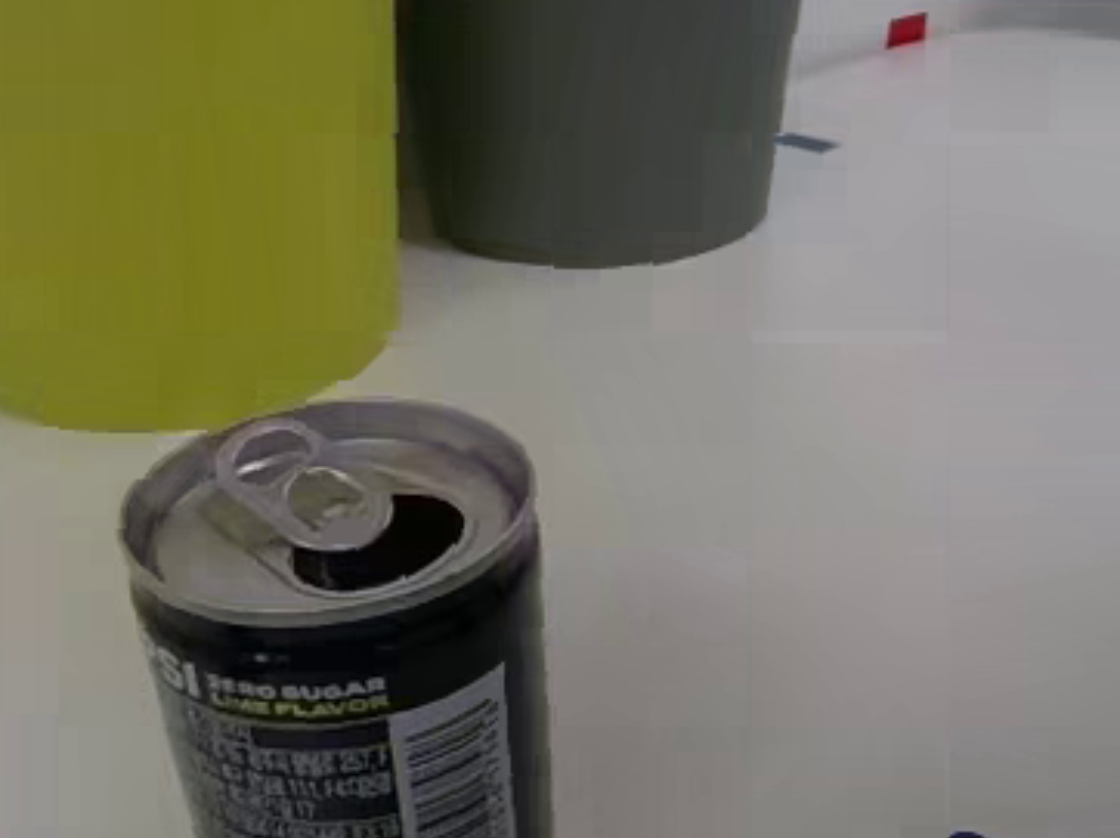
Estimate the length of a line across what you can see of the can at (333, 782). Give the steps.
True size ≈ 4.8 cm
Edges: (190, 819), (544, 730)
Apparent size = √((544 - 190)² + (819 - 730)²) = 365 px
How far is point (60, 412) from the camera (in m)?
0.410
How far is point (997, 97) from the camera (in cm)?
69.5
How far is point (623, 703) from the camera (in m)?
0.270
